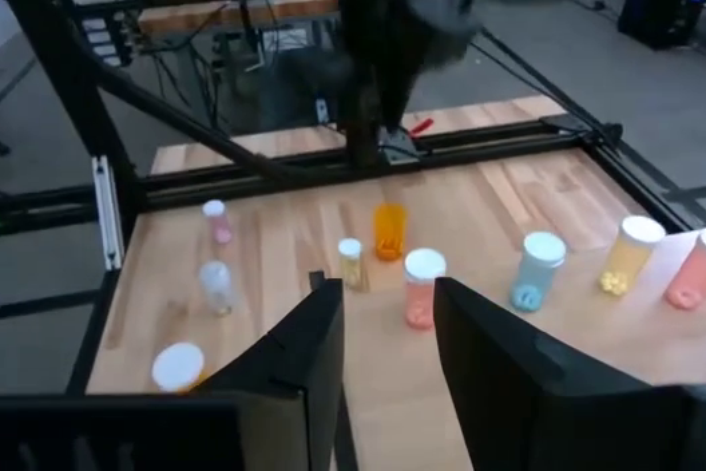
Operator: What's your best estimate of how long the yellow bottle located at (641, 230) is?
Robot: 2.5 inches
Operator: Compute the depth of the yellow bottle located at (641, 230) in camera coordinates.
Robot: 11.5 inches
Operator: Tell me how wide the yellow bottle located at (641, 230) is.
Robot: 1.0 inches
